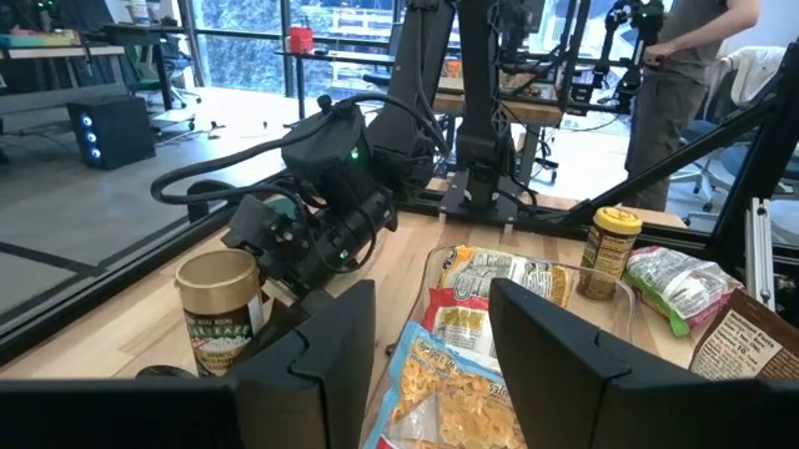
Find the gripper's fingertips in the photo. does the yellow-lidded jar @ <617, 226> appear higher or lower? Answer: Higher
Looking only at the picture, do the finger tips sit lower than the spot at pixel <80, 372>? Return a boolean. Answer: False
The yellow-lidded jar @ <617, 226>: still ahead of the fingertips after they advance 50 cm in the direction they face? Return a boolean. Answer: False
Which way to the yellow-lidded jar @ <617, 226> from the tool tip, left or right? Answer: Right
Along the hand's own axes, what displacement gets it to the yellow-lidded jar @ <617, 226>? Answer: Right 229 mm, then down 96 mm, then forward 329 mm
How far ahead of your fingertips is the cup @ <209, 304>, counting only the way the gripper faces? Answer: 154 mm
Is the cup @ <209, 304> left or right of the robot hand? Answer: Left
